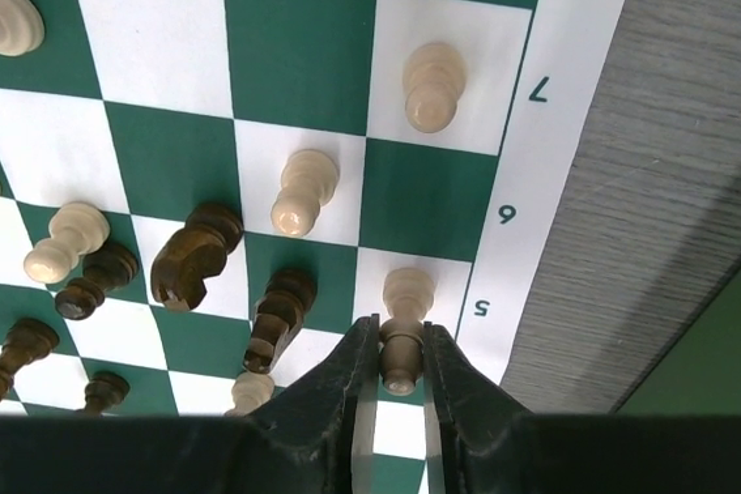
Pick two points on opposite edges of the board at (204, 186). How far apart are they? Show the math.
True span ≈ 17.2 cm
Edge pixels: (1, 186), (562, 186)
Apparent span = 562 - 1 = 561 px
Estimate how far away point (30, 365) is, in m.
0.212
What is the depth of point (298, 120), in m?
0.139
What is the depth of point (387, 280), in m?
0.166
